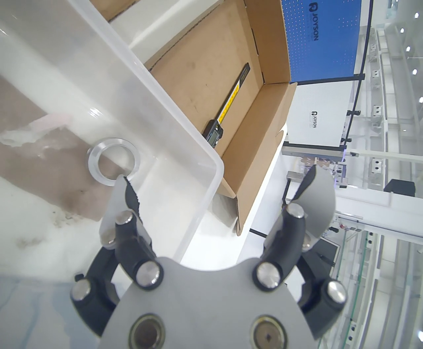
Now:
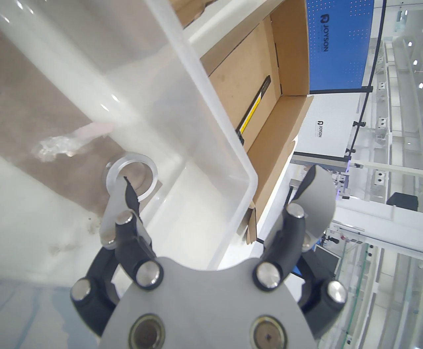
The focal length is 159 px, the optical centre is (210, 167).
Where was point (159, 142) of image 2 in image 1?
[124, 132]
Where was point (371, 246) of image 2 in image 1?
[371, 234]
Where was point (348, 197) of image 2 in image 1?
[345, 186]
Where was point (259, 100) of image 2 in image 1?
[238, 89]
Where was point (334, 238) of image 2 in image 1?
[333, 227]
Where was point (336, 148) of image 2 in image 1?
[331, 138]
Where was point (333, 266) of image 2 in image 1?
[332, 254]
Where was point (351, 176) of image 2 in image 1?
[348, 165]
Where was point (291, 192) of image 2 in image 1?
[289, 185]
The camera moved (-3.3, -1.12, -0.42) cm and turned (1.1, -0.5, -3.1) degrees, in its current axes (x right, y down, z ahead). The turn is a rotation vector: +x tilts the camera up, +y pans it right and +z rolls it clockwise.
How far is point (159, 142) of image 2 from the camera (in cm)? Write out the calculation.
Same point in image 1: (124, 132)
Lens distortion: small
With the camera's turn undone = (124, 132) rotated by (-1.1, 0.5, 3.1) degrees = (128, 131)
Parallax in x = 128 − 159 = -31 px
Pixels from centre = 128 − 210 = -82 px
Depth = (focal length × move right − pixels from centre × move ahead) ÷ parallax = (159 × (-3.3) − (-82) × (-0.42)) ÷ (-31) = (-524.7 − 34.44) ÷ (-31) = -559.14 ÷ (-31) = 18.0 cm
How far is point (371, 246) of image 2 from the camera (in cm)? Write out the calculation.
Same point in image 1: (371, 234)
Lens distortion: too large to triangulate
Depth by eye ≈ 374.4 cm
